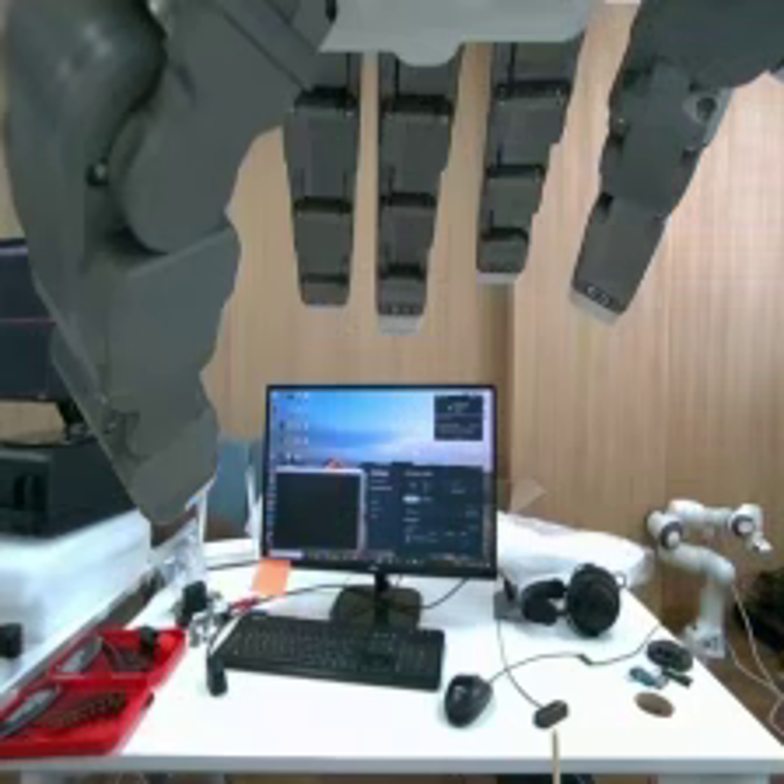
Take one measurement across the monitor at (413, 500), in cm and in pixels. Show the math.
Physical span ≈ 52.1 cm
Edge pixels: (267, 500), (495, 500)
Span in the image = 495 - 267 = 228 px
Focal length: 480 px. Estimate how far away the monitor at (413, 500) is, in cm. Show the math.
Distance from the camera = focal length · physical span / span in the image = 480 · 52.1 / 228 = 109.7 cm
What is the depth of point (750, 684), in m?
2.340
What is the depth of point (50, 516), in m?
1.048
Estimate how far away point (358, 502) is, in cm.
109.0
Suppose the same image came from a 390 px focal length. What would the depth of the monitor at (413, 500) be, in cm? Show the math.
Distance from the camera = focal length · physical span / span in the image = 390 · 52.1 / 228 = 89.1 cm
